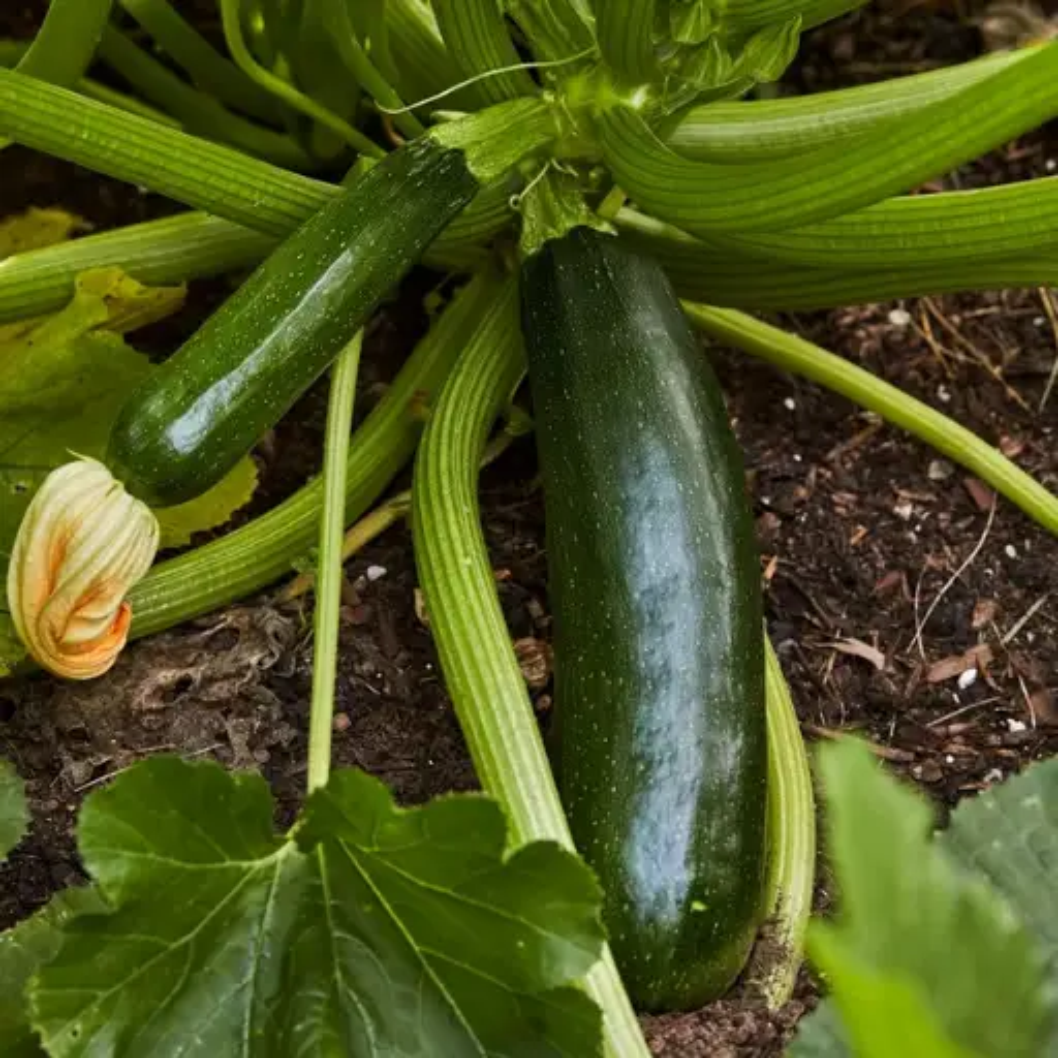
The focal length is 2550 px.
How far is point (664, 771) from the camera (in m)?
0.735
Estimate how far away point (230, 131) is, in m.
0.892
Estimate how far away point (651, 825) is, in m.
0.729
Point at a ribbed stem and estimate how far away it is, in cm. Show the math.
Position in the image: (329, 567)
Opposite edges: (313, 790), (358, 331)
Apparent size = √((358 - 313)² + (790 - 331)²) = 461 px
Actual size ≈ 13.1 cm
Depth = focal length · actual size / apparent size = 2550 · 13.1 / 461 = 72.5 cm
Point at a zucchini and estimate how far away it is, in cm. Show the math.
Position in the image: (647, 618)
Opposite edges: (604, 234), (697, 1003)
Apparent size = √((697 - 604)² + (1003 - 234)²) = 775 px
Actual size ≈ 23.0 cm
Depth = focal length · actual size / apparent size = 2550 · 23.0 / 775 = 75.7 cm
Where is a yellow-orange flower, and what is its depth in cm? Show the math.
Position in the image: (79, 569)
Opposite edges: (63, 674), (94, 459)
Apparent size = √((94 - 63)² + (674 - 459)²) = 217 px
Actual size ≈ 6.3 cm
Depth = focal length · actual size / apparent size = 2550 · 6.3 / 217 = 74.0 cm
